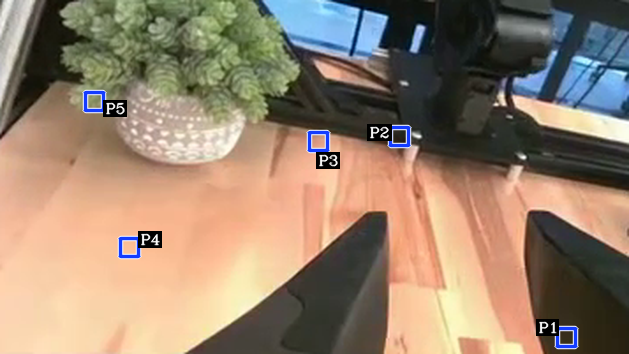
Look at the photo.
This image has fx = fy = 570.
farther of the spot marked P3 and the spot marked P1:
the spot marked P3
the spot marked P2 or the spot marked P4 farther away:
the spot marked P2
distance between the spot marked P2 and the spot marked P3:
7.4 centimetres
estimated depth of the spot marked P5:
38.8 centimetres
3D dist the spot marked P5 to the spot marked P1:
35.9 centimetres
